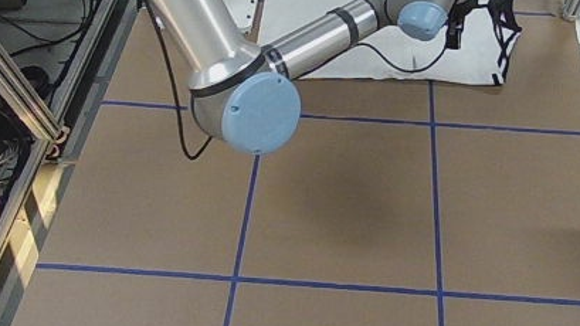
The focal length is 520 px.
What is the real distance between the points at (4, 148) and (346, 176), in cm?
155.7
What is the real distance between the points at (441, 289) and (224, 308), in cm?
41.5
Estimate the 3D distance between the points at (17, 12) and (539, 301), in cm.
255.6
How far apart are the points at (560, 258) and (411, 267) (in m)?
0.300
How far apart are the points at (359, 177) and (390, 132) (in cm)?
14.4
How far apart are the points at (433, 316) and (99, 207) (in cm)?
71.9
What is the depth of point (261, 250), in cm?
105.6
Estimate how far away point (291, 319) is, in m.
0.976
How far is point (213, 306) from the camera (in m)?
0.990
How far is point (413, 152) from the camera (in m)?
1.193
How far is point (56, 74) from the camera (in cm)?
226.6
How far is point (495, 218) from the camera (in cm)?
109.5
